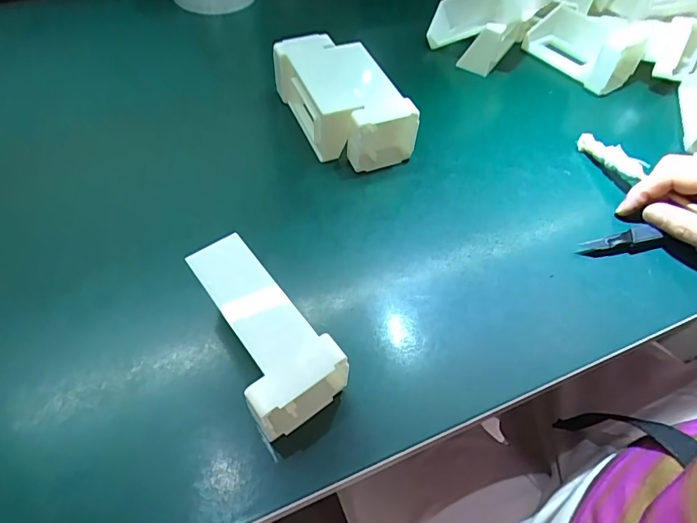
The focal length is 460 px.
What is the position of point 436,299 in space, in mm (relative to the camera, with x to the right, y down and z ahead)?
(62, 26, 322)

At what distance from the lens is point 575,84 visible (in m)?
0.484

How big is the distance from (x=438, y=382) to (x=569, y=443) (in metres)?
0.222

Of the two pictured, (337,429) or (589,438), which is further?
(589,438)

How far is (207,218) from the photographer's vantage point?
85.1 centimetres

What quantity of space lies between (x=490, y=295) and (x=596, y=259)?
9.3cm

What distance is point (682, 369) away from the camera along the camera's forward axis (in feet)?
1.533

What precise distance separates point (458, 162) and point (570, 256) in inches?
4.80

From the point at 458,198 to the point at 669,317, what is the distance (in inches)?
6.82

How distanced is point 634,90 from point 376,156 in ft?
1.047

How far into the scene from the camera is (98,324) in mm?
941

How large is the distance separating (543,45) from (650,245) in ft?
1.006

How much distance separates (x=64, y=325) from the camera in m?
0.927

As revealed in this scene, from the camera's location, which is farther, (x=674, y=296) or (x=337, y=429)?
(x=674, y=296)

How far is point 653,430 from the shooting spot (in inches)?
13.32

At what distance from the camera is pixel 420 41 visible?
50.0 centimetres

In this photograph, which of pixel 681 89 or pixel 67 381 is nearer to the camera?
pixel 681 89

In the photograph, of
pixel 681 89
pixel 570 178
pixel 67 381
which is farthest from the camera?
pixel 67 381

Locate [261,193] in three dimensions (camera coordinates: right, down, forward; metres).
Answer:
(-0.155, -0.120, 0.812)

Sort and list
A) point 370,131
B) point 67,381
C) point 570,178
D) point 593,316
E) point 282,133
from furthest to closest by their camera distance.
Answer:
point 67,381 → point 282,133 → point 570,178 → point 370,131 → point 593,316

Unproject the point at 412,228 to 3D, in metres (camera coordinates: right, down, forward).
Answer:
(0.049, -0.026, 0.355)

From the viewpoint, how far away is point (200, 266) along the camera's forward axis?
0.263 m

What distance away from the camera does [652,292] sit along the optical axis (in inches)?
13.27
